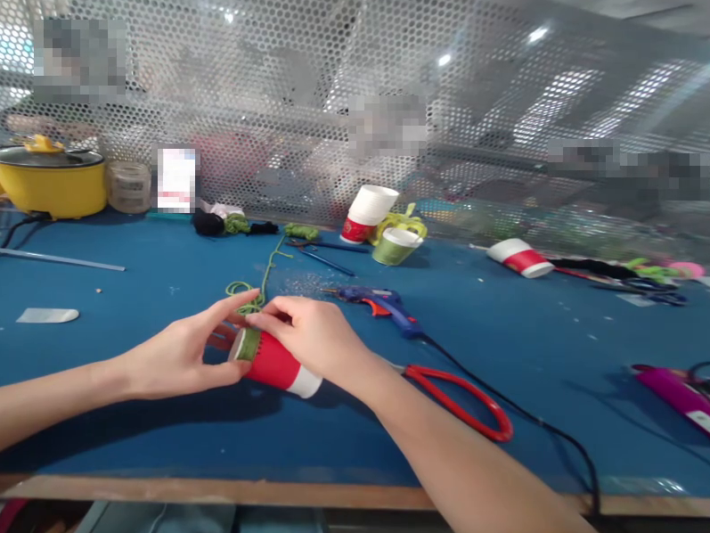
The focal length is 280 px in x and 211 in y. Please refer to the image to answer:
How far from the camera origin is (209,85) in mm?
2145

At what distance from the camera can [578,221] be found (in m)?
1.185

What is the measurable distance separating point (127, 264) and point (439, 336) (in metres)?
0.469

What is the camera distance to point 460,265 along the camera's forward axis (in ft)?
2.336

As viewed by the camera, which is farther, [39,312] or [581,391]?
[581,391]

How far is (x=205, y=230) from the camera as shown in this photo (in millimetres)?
476

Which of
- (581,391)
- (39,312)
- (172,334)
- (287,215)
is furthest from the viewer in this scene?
(287,215)

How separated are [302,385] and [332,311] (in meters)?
0.088

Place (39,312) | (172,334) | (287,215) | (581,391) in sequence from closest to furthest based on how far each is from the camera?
(172,334), (39,312), (581,391), (287,215)

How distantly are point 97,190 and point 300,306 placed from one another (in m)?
0.487

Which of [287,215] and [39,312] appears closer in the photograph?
[39,312]

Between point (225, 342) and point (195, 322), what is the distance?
0.086 metres

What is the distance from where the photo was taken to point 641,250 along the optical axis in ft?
3.651

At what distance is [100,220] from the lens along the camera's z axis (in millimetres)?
412

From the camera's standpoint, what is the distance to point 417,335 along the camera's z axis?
43.0 centimetres

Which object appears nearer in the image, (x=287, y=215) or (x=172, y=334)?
(x=172, y=334)

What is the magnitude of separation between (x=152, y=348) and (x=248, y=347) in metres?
0.080

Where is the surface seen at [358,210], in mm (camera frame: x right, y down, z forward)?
(3, -148, 603)

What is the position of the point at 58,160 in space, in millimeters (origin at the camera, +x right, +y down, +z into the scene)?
(-471, -234, 330)

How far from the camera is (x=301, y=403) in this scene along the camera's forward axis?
10.84 inches

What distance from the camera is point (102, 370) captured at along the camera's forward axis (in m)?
0.156

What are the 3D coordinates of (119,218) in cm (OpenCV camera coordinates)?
(-44.7, -12.5, 43.9)

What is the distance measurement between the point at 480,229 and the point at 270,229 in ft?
2.065
